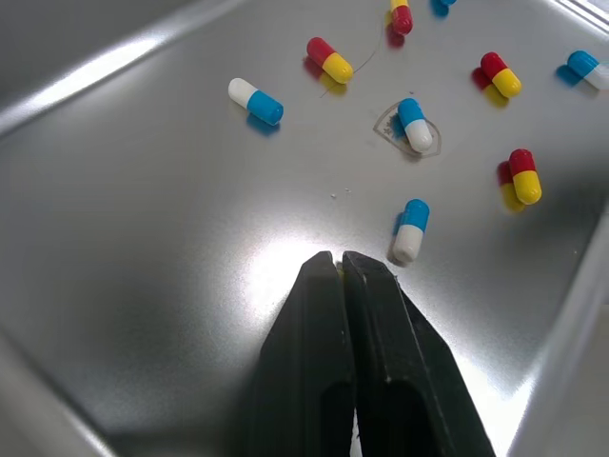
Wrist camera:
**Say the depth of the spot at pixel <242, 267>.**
Approximately 4.0 in.

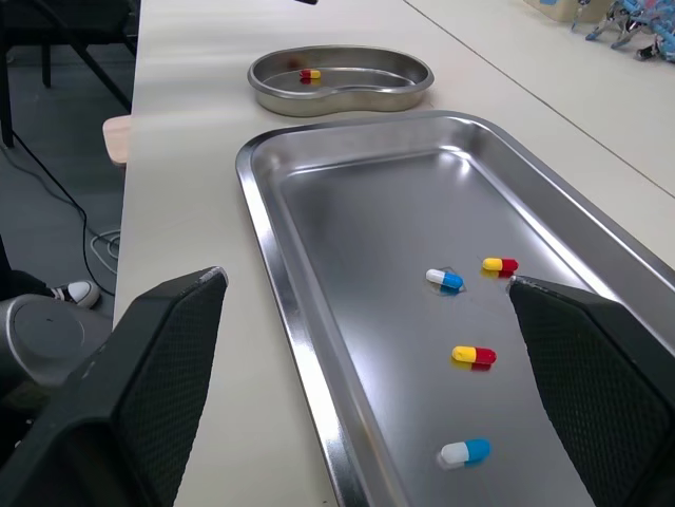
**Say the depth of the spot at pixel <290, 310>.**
Approximately 7.6 in.

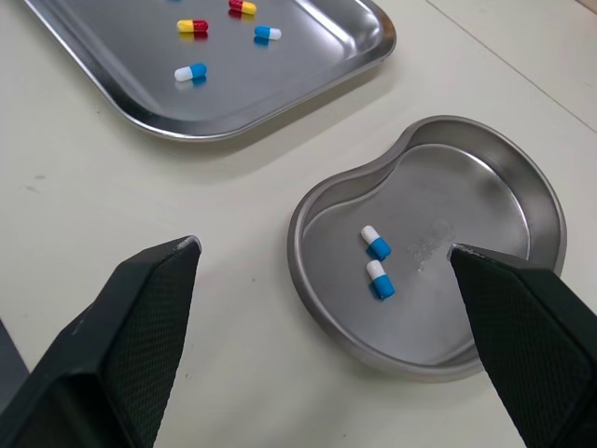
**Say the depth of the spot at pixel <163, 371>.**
Approximately 2.9 in.

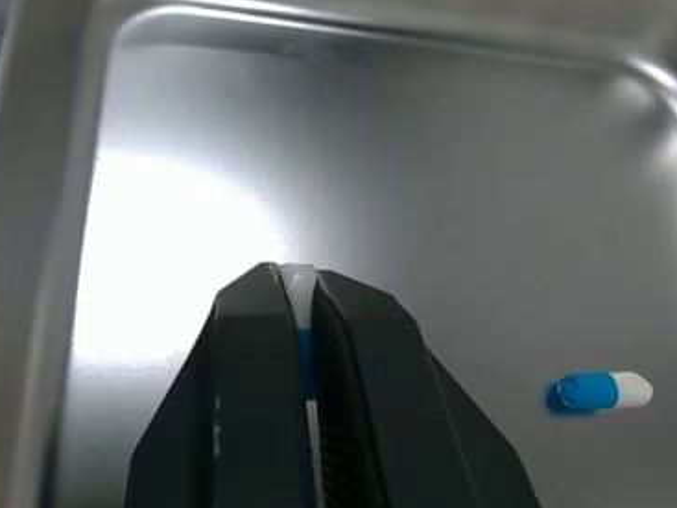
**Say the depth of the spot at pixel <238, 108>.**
Approximately 6.9 in.

